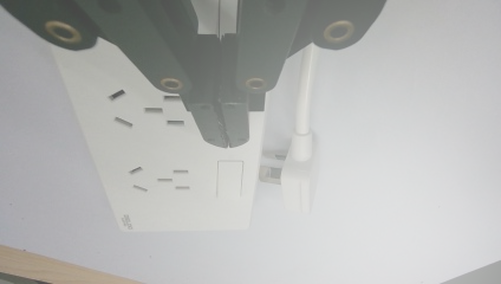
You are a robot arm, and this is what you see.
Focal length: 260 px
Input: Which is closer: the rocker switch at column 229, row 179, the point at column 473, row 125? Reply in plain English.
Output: Comparing the rocker switch at column 229, row 179 with the point at column 473, row 125, the nearer to the camera is the rocker switch at column 229, row 179.
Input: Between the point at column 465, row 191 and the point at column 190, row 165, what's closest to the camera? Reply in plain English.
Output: Between the point at column 465, row 191 and the point at column 190, row 165, the one closer to the camera is the point at column 190, row 165.
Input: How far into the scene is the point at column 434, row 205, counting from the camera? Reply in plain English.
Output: The point at column 434, row 205 lies at roughly 222 millimetres from the camera.
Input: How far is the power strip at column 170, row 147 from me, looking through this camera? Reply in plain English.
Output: In camera coordinates, the power strip at column 170, row 147 has a depth of 128 millimetres.
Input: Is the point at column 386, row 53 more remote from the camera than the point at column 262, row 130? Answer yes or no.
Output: yes
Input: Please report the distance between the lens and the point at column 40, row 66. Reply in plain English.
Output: The z-distance from the camera to the point at column 40, row 66 is 123 millimetres.
